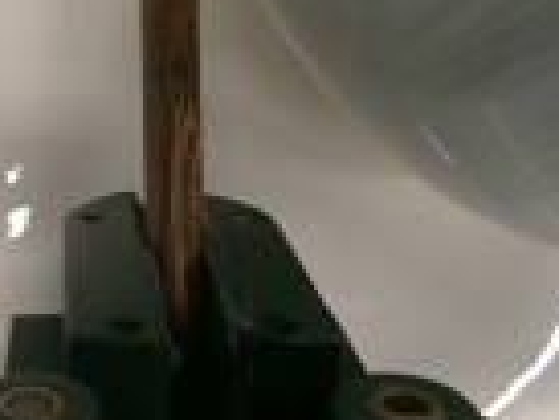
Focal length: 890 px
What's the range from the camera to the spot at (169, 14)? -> Somewhere near 9.6 centimetres.
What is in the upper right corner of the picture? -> A grey, shiny object with a curved edge
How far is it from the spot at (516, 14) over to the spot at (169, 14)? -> approx 3.6 centimetres
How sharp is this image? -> The image is soft and somewhat blurry, with little fine detail.
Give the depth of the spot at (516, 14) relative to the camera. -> 7.7 centimetres.
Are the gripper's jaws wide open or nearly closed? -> Nearly closed
